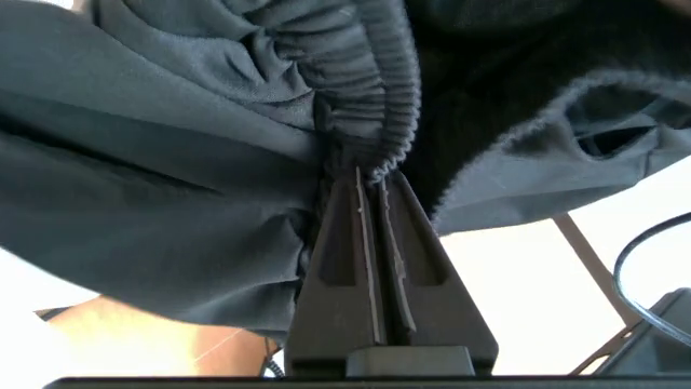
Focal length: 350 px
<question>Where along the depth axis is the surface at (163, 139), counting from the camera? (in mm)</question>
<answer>Roughly 129 millimetres from the viewpoint.</answer>
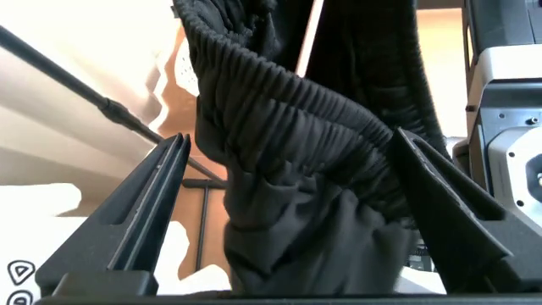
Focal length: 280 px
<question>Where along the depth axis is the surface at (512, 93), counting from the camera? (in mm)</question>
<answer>Roughly 387 millimetres from the viewpoint.</answer>
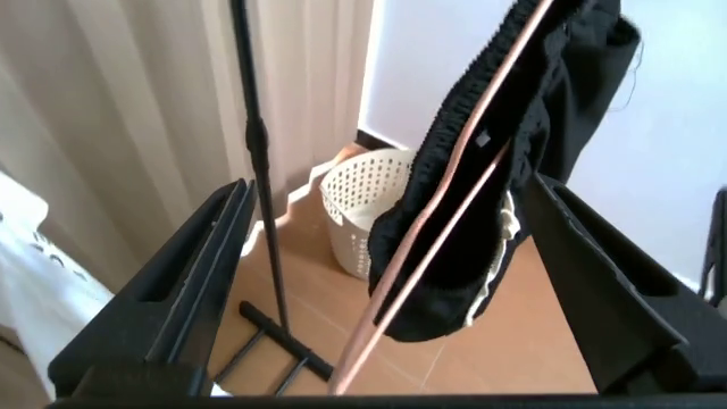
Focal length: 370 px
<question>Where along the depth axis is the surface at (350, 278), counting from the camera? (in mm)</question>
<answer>Roughly 1377 millimetres from the viewpoint.</answer>
